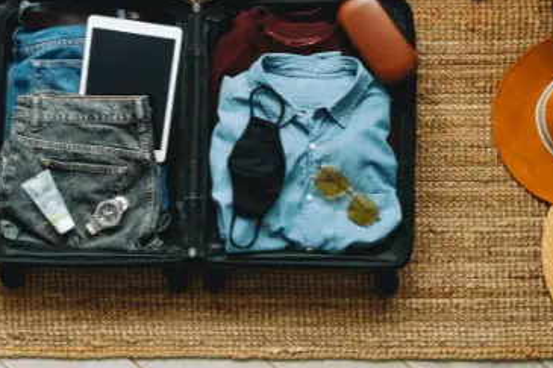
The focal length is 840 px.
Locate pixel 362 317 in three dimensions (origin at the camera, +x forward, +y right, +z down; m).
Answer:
(1.36, 0.13, 0.21)

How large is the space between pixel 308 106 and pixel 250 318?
0.36 meters

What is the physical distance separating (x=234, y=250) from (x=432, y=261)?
1.12ft

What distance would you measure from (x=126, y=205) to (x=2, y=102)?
24 centimetres

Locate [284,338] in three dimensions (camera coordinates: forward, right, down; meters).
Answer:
(1.35, 0.01, 0.24)

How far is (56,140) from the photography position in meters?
1.16

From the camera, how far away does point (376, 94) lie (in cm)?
124

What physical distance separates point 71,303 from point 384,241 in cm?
49

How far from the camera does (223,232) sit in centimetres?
122

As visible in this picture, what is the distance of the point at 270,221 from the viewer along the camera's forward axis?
4.00 ft

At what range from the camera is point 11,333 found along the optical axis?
4.31 ft

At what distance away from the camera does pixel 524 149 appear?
1.36m

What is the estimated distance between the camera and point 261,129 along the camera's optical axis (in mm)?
1199

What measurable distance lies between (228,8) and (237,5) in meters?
0.01

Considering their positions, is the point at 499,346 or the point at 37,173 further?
the point at 499,346

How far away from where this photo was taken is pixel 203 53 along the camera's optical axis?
123cm

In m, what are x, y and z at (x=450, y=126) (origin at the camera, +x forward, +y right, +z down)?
(1.37, 0.27, -0.09)

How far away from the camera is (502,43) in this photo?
54.1 inches

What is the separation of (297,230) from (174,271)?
0.21 metres
